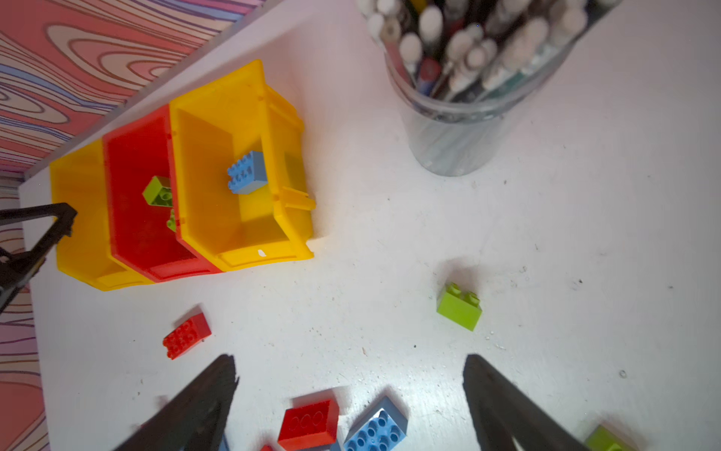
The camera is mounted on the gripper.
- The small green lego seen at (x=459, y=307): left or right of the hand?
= right
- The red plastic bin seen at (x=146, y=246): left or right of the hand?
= left
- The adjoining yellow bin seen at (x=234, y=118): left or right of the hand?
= left
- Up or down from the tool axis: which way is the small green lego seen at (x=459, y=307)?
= down
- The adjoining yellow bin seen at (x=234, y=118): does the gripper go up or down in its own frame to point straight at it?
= up
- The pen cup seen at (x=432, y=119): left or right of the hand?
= right
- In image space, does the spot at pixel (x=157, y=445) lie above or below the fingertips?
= Below
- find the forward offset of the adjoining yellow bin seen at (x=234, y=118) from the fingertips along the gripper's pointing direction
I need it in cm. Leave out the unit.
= 25.9
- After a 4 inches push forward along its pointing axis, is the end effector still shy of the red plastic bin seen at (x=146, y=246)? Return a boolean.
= True
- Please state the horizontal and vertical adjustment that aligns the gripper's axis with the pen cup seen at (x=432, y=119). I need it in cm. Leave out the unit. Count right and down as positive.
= 4.6, -7.4
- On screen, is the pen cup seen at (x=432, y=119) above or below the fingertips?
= Above
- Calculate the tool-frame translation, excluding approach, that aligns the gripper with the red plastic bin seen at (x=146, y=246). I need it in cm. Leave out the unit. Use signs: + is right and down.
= -24.8, 8.0
